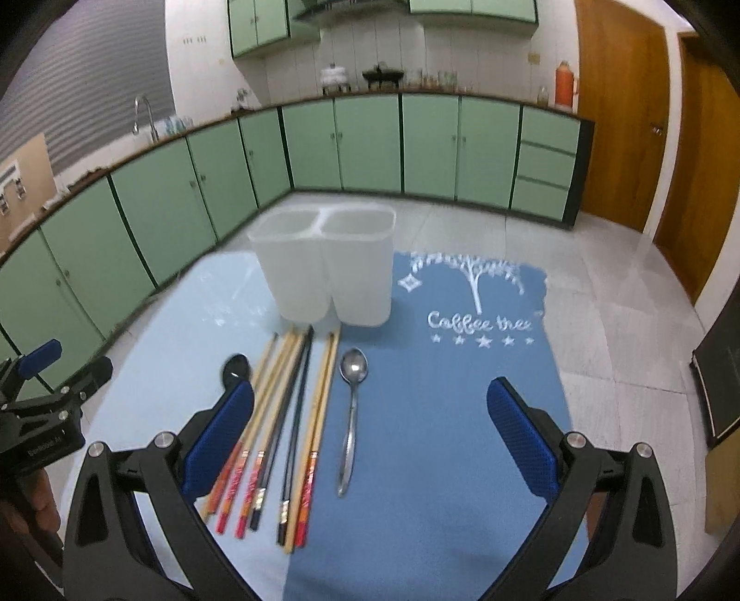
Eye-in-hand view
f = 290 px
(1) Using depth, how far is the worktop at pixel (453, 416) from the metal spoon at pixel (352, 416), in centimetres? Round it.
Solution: 9 cm
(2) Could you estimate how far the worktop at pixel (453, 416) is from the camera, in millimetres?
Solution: 240 mm
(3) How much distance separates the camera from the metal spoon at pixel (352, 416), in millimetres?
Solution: 245 mm
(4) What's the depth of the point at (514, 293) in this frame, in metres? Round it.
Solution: 0.36 m
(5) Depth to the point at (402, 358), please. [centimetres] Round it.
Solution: 29 cm
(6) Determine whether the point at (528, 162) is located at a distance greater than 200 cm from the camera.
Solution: No
